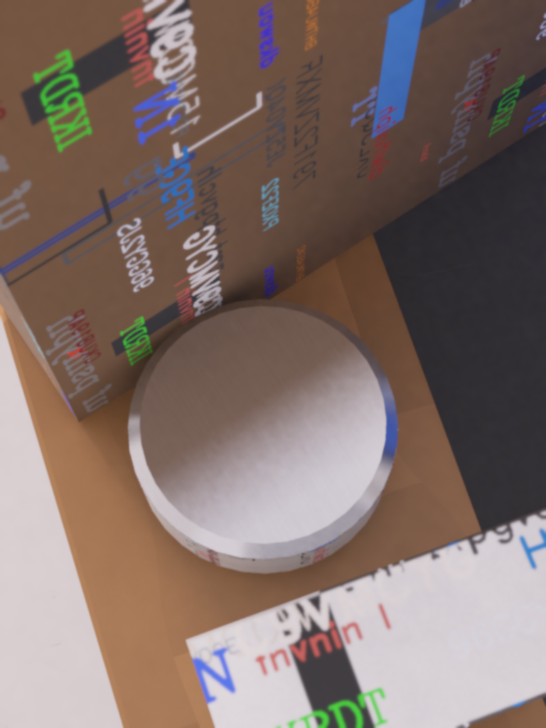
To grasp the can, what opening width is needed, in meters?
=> Just about 0.085 metres.
